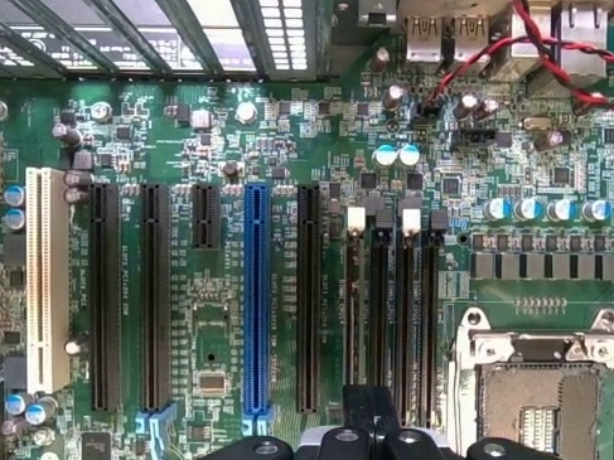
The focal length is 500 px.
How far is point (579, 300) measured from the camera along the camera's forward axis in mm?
200

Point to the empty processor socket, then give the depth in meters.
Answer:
[544, 393], 0.197 meters

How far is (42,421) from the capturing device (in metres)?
0.196

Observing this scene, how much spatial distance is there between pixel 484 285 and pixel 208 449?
133mm

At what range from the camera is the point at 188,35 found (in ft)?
0.552

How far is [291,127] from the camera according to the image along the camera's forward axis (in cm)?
20.6

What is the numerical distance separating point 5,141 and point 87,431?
0.124 m

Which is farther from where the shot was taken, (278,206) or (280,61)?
(278,206)

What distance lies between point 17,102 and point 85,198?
1.98 inches

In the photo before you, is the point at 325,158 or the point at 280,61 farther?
the point at 325,158

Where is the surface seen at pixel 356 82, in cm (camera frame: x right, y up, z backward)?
(2.0, 6.0, -20.6)

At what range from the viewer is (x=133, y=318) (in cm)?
20.5

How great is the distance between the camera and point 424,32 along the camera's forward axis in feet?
0.620

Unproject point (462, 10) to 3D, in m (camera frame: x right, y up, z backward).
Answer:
(0.057, 0.081, -0.185)

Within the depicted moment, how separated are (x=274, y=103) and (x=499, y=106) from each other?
9.3cm

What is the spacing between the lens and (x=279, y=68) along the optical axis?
0.633 ft

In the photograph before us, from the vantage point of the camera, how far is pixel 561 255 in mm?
195
